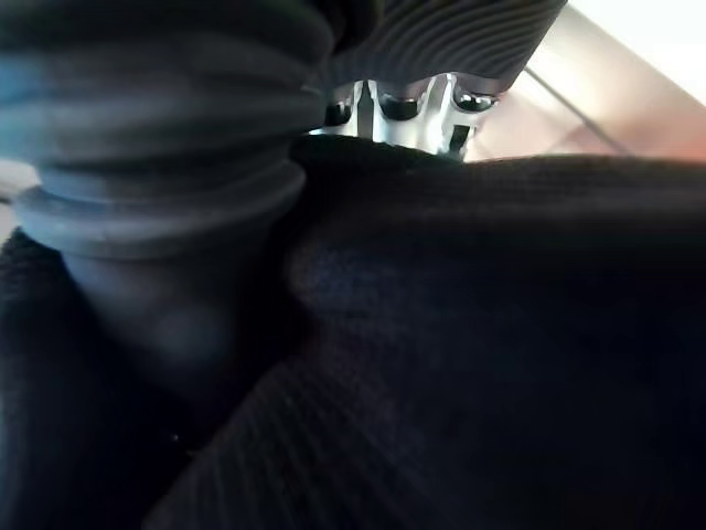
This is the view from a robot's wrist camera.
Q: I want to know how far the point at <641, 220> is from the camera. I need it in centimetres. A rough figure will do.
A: 6
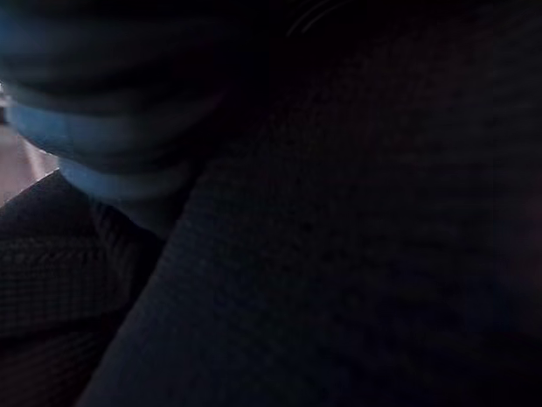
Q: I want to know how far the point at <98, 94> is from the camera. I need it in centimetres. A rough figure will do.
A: 6
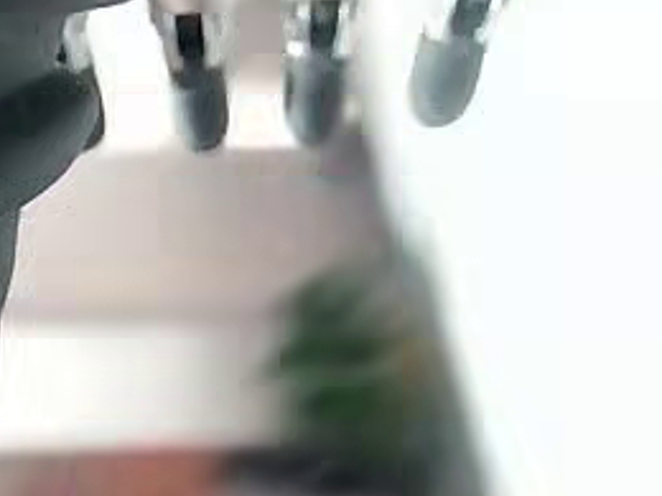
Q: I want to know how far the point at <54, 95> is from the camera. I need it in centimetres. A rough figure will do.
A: 5
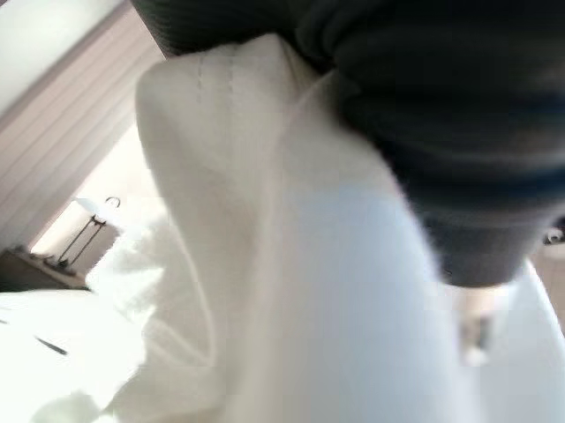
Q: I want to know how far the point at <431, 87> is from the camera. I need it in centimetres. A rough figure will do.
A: 5
